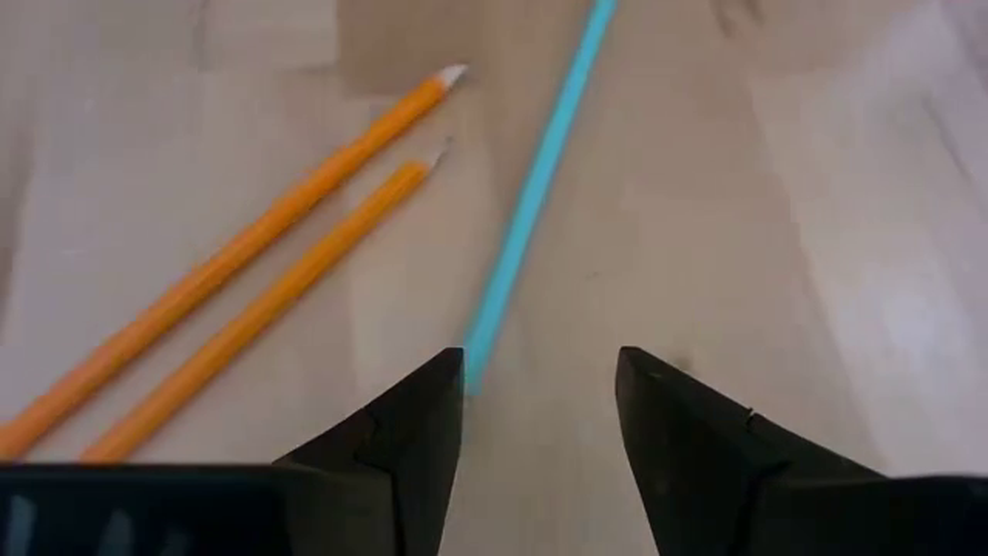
- In a straight line, how far is the orange pencil located at x=128, y=342 from the fingertips? Use cm. Tell me briefly.
- I'd put it at 11.0 cm.
- whats the distance gripper tips -> the blue pencil located at x=482, y=337
Use cm. Tell me briefly.
- The gap is 3.2 cm.
